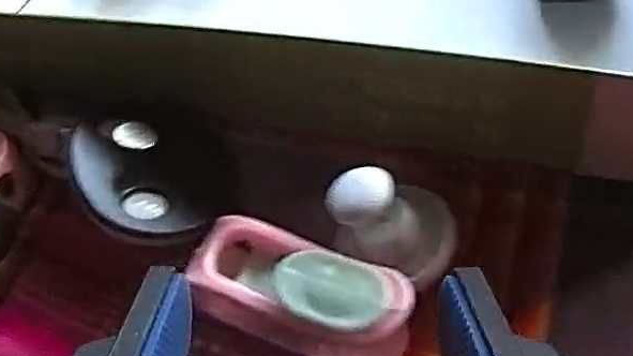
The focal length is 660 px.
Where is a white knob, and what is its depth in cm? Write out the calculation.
Position in the image: (363, 195)
Endpoints: (327, 196), (395, 196)
Apparent size = 395 - 327 = 68 px
True size ≈ 1.3 cm
Distance from the camera = focal length × true size / apparent size = 660 × 1.3 / 68 = 12.6 cm
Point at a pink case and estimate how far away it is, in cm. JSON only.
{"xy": [368, 350], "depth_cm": 12.8}
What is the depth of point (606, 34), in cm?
17.7
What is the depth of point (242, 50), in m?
0.153
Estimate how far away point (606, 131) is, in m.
0.133
